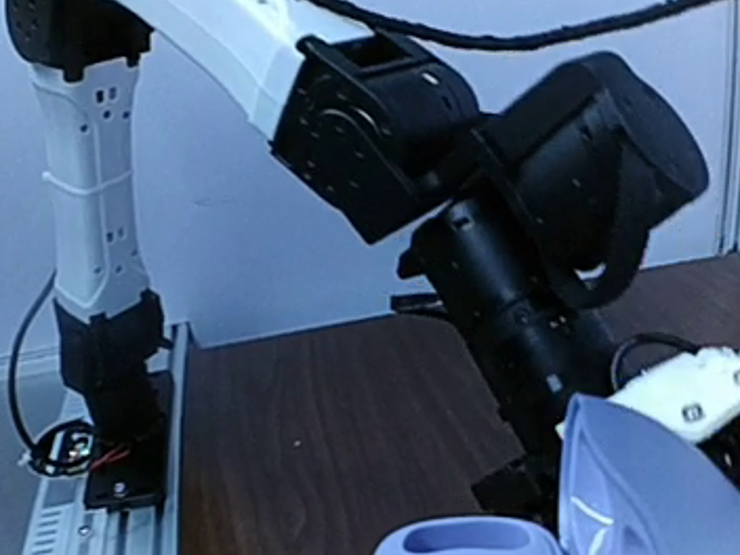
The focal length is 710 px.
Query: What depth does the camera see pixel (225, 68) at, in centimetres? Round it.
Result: ~32 centimetres
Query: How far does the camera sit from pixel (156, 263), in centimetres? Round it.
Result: ~77 centimetres
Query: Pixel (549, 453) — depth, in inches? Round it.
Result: ~11 inches
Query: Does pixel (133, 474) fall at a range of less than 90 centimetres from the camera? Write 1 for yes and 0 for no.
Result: 1
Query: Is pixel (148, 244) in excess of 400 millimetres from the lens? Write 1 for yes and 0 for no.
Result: 1
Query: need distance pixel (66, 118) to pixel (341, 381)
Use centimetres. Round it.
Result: ~36 centimetres
